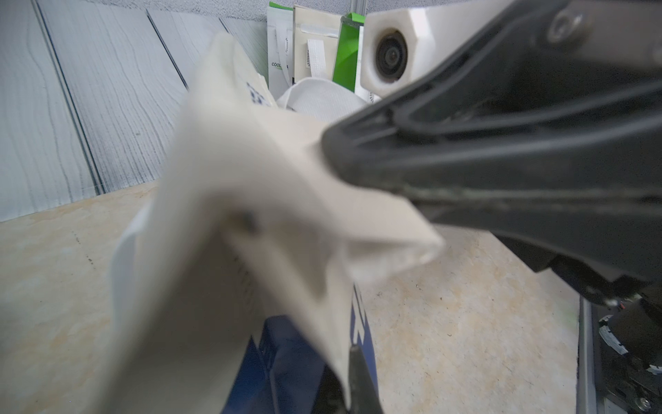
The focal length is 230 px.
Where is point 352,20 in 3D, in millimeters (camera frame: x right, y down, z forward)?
(16, -194, 244)

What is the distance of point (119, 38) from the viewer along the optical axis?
0.359 meters

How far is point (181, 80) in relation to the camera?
17.23 inches

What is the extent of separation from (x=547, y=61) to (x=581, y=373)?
41.3 cm

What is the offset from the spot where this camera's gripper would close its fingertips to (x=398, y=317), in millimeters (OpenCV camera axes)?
(81, 76, 216)

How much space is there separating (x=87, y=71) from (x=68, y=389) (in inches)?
15.67

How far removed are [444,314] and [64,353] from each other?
1.406 ft

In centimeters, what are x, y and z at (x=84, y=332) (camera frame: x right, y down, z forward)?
(-26.2, 11.2, 23.8)

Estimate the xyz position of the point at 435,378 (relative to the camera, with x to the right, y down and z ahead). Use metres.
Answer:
(0.111, 0.173, 0.263)

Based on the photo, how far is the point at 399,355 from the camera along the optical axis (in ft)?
0.898

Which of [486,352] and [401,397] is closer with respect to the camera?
[401,397]

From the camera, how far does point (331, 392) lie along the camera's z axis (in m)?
0.067

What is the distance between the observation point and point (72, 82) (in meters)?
0.339

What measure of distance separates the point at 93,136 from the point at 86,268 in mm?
219

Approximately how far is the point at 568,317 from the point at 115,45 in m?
0.801

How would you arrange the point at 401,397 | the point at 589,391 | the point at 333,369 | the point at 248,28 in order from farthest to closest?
the point at 248,28 > the point at 589,391 > the point at 401,397 > the point at 333,369

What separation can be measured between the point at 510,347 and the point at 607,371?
112 mm

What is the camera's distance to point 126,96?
38.9 cm

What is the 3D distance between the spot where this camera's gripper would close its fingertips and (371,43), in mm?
135

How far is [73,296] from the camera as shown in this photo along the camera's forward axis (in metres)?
0.262

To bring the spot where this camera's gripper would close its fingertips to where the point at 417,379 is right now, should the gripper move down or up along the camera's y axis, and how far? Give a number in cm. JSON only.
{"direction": "down", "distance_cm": 12.0}

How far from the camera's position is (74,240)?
31.4 cm

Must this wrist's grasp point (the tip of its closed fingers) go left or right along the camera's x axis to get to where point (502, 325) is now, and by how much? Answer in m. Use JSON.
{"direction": "right", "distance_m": 0.233}

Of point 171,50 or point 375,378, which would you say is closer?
point 375,378

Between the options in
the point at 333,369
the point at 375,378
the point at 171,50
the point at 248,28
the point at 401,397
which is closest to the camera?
the point at 333,369

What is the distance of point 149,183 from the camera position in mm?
419

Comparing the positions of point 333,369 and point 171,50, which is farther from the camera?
point 171,50
